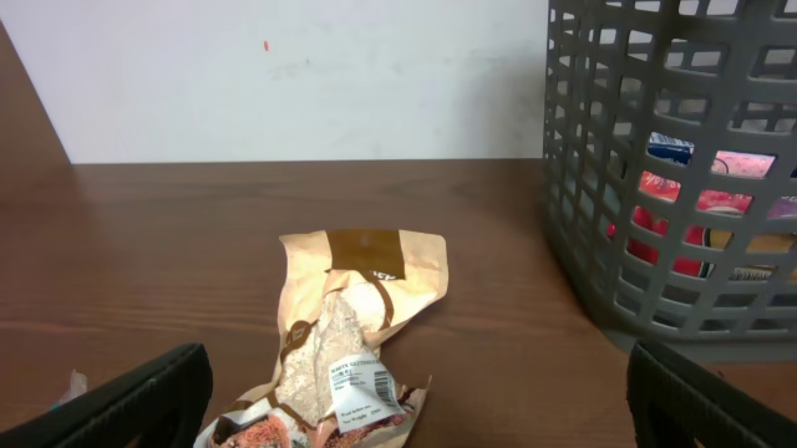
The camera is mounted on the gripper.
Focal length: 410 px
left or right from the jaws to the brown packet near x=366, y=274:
Left.
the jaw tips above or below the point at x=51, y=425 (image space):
Above.
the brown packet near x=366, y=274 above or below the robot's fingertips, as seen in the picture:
Above.
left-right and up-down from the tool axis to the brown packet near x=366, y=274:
2.8 centimetres left and 11.2 centimetres down.
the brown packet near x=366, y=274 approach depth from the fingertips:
21.2 centimetres.
